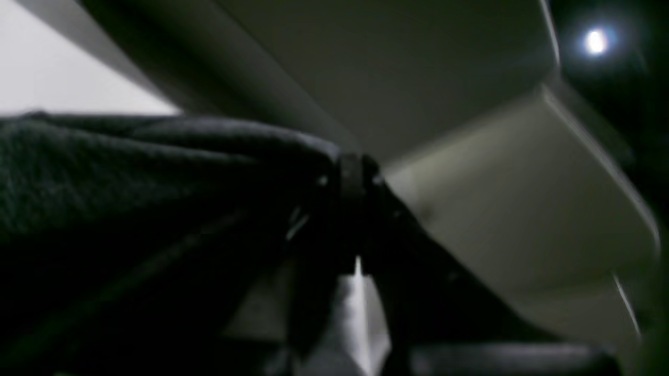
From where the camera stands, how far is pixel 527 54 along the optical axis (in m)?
0.397

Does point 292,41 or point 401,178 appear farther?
point 401,178

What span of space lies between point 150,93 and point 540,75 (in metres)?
0.546

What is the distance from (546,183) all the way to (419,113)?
28.1 cm

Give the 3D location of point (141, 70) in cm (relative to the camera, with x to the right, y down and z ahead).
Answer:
(-25.5, -15.5, 36.2)

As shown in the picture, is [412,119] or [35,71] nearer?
[35,71]

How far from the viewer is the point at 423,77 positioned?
16.99 inches

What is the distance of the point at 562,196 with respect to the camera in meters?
0.503

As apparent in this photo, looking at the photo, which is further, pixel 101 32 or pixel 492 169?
pixel 492 169

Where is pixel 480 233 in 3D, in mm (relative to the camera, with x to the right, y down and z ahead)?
(288, 88, 582)

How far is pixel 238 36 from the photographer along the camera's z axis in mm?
401

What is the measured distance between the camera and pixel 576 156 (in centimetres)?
50.0

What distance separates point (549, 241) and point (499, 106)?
0.832 ft

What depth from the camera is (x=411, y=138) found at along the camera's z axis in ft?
1.739

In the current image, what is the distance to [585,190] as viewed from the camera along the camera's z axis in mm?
480

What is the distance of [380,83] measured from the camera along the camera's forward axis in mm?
444

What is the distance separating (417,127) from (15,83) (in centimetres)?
50.4
